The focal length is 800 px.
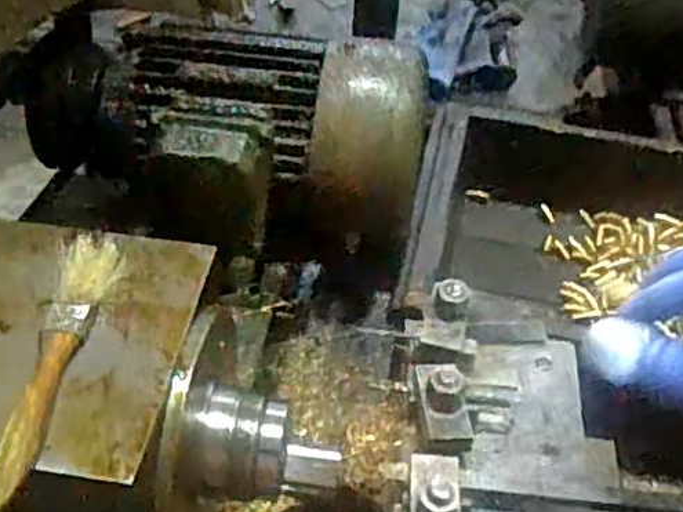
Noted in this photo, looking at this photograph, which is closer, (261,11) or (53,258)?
(53,258)

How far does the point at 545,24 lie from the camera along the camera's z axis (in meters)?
1.026

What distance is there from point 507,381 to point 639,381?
0.153 metres

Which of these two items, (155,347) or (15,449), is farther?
(155,347)

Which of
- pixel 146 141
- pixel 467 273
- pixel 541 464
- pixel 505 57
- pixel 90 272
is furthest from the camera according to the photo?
pixel 505 57

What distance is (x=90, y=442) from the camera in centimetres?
35.4

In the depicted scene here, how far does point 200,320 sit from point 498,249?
51.0cm

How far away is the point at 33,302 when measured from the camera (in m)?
0.412

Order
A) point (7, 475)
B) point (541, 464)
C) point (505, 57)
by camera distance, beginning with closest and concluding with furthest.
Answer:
point (7, 475) → point (541, 464) → point (505, 57)

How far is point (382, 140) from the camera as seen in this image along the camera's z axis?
65.8cm

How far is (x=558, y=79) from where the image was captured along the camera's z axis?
0.958m

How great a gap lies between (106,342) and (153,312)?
3.0 centimetres

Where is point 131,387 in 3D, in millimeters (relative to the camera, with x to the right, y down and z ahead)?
(-101, 63, 378)

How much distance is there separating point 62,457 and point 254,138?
1.113 ft

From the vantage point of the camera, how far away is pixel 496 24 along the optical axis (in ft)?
3.039

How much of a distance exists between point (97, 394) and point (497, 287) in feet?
1.755

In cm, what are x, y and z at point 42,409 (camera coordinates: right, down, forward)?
(-13.8, 7.0, 36.1)

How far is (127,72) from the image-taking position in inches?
26.64

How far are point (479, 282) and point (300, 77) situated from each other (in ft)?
0.981

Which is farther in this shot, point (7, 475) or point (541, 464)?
point (541, 464)

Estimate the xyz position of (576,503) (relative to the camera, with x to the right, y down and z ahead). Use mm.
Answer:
(126, 133, 435)

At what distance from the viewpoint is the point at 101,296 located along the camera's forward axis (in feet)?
1.354

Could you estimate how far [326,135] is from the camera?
0.660 meters
